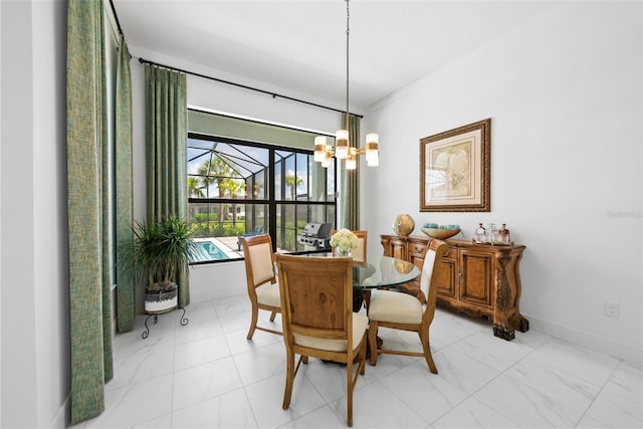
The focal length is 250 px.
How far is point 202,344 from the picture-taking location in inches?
87.1

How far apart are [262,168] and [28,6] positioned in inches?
109

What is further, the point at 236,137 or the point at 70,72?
the point at 236,137

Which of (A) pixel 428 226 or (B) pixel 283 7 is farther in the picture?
(A) pixel 428 226

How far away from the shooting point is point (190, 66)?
3.08 m

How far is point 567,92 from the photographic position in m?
2.23

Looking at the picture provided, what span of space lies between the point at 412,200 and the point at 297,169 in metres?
1.85

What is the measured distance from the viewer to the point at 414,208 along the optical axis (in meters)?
3.60

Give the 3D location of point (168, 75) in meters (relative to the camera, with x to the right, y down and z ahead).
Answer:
(-1.77, -1.60, 2.90)

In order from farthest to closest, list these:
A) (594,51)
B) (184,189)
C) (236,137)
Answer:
(236,137) → (184,189) → (594,51)

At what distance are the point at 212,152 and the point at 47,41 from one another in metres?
2.24

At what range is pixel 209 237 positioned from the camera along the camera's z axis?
3.48 m

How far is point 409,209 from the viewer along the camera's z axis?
3.68 m

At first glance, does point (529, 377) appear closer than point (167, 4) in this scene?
Yes

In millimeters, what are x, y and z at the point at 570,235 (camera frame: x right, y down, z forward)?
(2190, 186, 2215)

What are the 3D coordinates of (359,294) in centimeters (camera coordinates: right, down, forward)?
(30, 65, 203)

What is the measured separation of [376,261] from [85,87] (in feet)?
7.95

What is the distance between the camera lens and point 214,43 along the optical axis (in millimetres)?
2752

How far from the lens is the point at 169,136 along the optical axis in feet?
9.46

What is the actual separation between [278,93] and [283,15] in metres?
1.36

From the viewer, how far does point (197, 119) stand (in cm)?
331

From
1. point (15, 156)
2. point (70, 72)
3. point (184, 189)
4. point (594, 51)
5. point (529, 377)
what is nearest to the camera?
point (15, 156)

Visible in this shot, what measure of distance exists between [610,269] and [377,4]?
2929 mm
